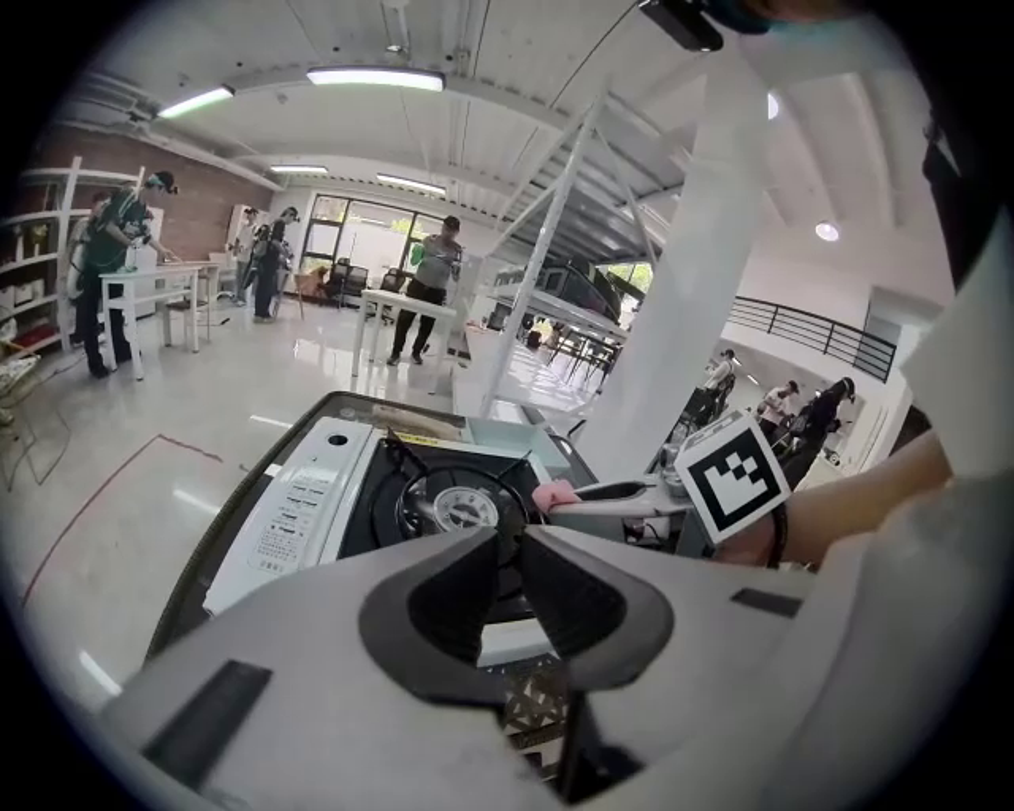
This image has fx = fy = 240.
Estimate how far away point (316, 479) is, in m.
0.189
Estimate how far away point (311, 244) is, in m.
3.610
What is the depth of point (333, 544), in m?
0.147
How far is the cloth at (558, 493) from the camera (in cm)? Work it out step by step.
True span ≈ 4.0 cm
Endpoints: (535, 502), (572, 488)
Apparent span = √((572 − 535)² + (502 − 488)²) = 40 px
Distance = focal length × true span / apparent span = 240 × 4.0 / 40 = 24.0 cm
